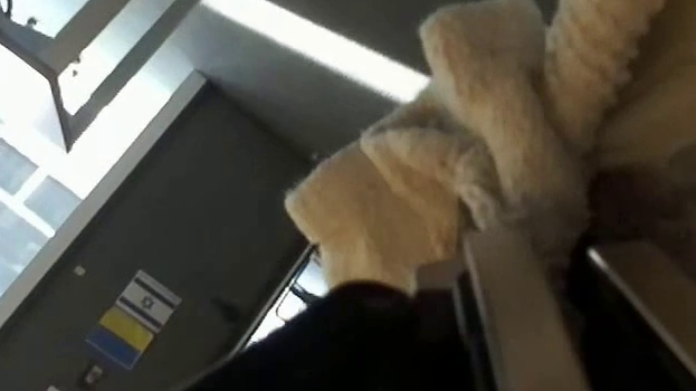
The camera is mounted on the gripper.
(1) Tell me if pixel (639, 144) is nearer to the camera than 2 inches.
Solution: No
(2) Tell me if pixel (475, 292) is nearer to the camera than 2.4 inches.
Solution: No
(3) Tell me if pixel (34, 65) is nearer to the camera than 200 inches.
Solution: Yes
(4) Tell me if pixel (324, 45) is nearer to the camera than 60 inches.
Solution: No
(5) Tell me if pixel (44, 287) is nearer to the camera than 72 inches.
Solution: No
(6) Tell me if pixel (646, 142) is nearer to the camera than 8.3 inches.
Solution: Yes
